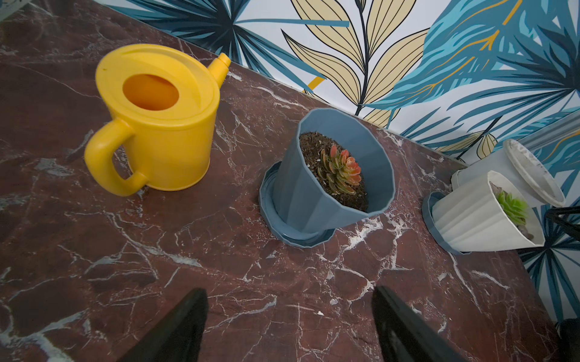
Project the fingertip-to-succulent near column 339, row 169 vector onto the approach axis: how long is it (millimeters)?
about 163 millimetres

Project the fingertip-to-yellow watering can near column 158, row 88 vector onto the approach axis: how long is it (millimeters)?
about 145 millimetres

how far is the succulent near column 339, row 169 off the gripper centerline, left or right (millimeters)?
60 millimetres right

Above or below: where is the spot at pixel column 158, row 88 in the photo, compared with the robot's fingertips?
above

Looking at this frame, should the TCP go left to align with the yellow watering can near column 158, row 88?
yes

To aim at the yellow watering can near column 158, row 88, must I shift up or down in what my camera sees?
up

